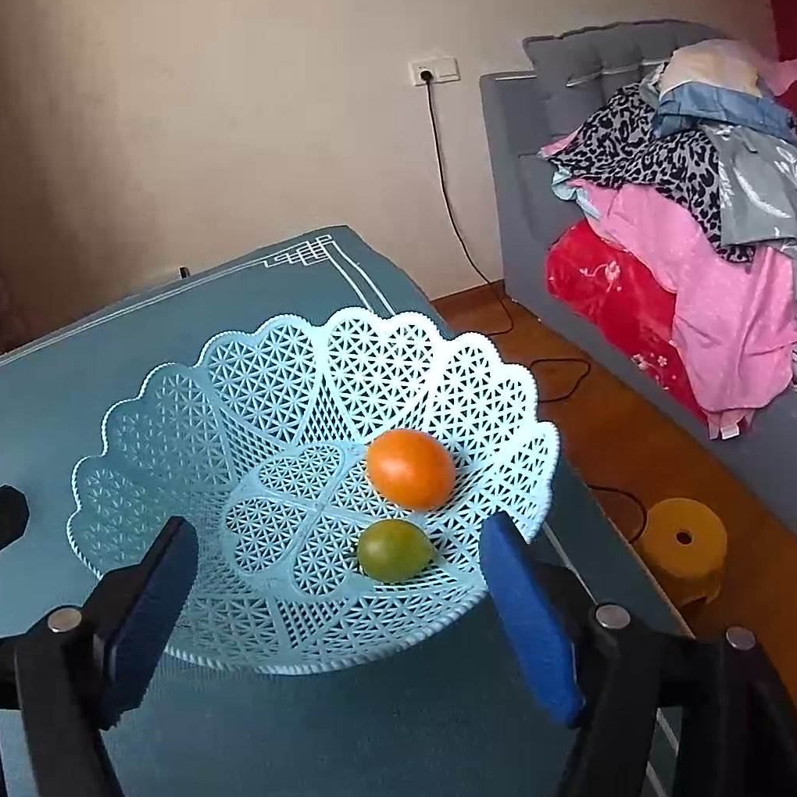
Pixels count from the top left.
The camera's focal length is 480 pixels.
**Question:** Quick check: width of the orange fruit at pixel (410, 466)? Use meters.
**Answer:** 0.043

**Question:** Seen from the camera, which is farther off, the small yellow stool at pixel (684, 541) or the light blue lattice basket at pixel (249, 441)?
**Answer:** small yellow stool

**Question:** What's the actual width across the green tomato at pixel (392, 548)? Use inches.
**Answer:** 1.1

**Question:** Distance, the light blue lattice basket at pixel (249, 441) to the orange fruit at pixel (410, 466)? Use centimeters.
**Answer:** 10.6

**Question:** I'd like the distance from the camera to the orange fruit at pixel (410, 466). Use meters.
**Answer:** 0.210

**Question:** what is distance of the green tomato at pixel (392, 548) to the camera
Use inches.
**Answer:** 7.2

